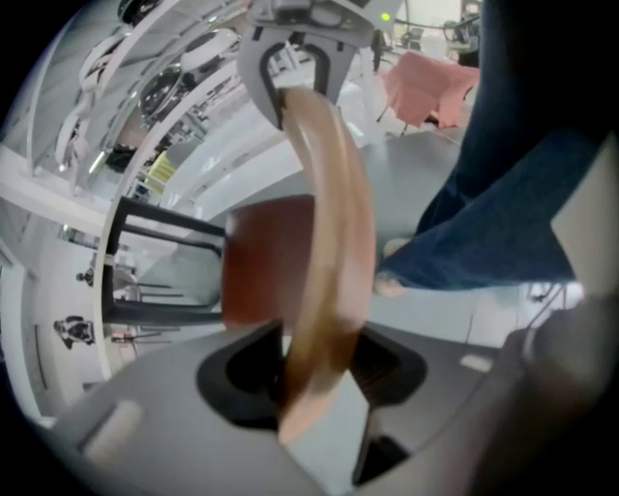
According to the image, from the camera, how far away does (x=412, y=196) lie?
27.77 inches

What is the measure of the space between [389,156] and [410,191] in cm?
28.5

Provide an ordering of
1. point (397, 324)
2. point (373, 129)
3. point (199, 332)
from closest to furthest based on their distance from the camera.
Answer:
point (397, 324), point (373, 129), point (199, 332)

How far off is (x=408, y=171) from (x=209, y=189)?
195.4cm

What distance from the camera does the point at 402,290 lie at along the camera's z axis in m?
0.606

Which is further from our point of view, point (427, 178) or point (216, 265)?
point (216, 265)

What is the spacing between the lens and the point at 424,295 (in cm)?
59.1

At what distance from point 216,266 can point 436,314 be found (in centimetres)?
140.3

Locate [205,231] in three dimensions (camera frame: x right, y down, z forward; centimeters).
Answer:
(-44.3, -7.3, 53.3)

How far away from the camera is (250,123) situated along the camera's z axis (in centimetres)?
75.7

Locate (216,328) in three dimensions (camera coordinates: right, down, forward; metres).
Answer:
(-0.682, 0.583, 0.863)

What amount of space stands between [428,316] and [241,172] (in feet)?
6.219

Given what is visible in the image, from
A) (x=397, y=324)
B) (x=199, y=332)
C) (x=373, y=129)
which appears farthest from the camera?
(x=199, y=332)

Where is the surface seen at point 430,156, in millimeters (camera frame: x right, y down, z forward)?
(785, -601, 694)

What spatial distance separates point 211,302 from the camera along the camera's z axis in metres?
0.864

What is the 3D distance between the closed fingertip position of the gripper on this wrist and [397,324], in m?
0.715

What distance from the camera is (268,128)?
26.30 inches

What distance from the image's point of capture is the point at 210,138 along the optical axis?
929mm

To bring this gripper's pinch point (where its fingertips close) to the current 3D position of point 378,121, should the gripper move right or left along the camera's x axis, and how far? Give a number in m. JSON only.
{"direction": "right", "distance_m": 0.700}

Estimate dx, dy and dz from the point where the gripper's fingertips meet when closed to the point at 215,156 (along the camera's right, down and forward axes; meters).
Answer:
(-0.658, -0.679, 0.679)

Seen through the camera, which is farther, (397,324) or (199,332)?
(199,332)

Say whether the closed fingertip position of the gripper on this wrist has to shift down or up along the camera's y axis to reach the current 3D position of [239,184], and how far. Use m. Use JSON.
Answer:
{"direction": "up", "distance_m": 0.685}

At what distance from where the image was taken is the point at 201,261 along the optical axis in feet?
3.424

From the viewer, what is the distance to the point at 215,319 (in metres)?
0.504

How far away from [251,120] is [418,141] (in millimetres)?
1153

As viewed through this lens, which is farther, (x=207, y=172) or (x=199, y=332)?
(x=199, y=332)

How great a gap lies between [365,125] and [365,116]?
5.9cm
